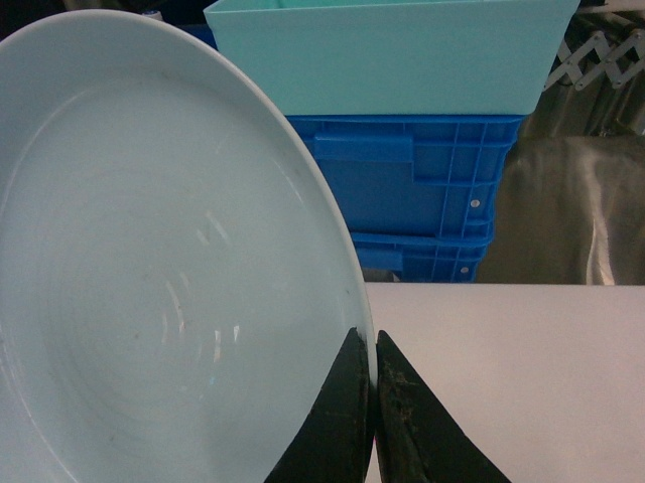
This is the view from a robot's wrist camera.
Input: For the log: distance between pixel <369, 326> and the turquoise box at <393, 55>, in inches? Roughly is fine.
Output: 13 in
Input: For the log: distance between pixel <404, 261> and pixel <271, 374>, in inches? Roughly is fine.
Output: 17 in
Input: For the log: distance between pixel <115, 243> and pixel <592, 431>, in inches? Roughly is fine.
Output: 17 in
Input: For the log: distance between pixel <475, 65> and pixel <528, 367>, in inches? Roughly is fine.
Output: 12 in
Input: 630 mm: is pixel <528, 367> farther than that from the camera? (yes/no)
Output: No
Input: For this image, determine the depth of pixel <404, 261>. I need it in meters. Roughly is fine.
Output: 0.53 m
